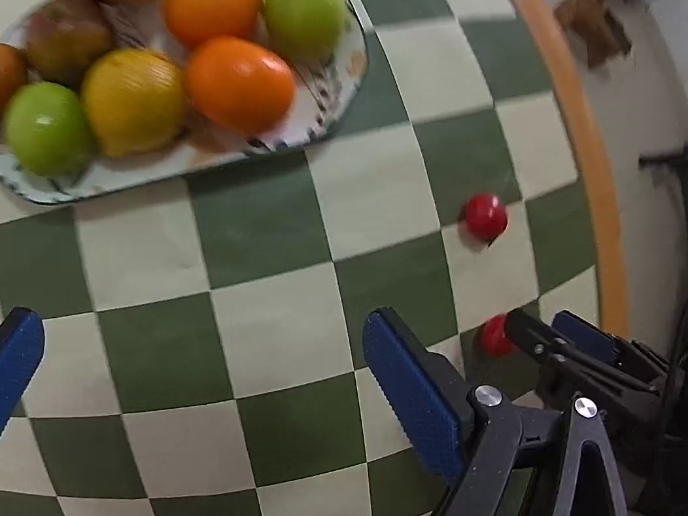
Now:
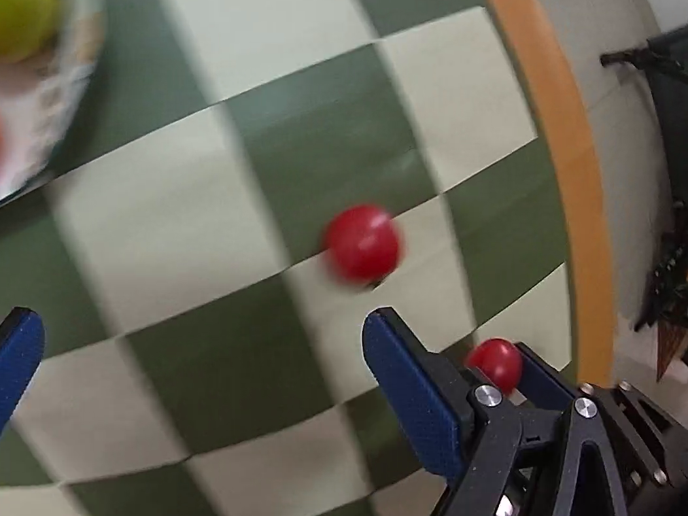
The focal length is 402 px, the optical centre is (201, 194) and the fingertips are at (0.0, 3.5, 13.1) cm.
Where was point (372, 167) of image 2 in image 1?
[488, 176]
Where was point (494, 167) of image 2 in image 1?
[553, 192]
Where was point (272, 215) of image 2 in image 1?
[432, 195]
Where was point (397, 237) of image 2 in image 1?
[505, 213]
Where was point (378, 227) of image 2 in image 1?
[497, 205]
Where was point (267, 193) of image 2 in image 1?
[430, 181]
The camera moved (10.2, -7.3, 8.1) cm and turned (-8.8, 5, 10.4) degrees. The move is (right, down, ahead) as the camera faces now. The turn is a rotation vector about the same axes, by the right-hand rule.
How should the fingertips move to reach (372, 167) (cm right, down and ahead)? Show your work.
Same point in image 1: (488, 176)
Lens distortion: too large to triangulate
Estimated depth ~ 16.5 cm
Right of the camera ~ 7.5 cm
Down from the camera ~ -1.2 cm
Offset = (right, down, depth) - fingertips = (7.5, -1.2, 16.5) - (0.0, 3.5, 13.1) = (7.5, -4.7, 3.4) cm
Would the fingertips close on that exact spot? no
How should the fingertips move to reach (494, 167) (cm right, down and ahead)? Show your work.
Same point in image 1: (553, 192)
Lens distortion: too large to triangulate
Estimated depth ~ 16.1 cm
Right of the camera ~ 14.6 cm
Down from the camera ~ -1.3 cm
Offset = (right, down, depth) - fingertips = (14.6, -1.3, 16.1) - (0.0, 3.5, 13.1) = (14.6, -4.8, 3.0) cm
Would the fingertips close on that exact spot? no
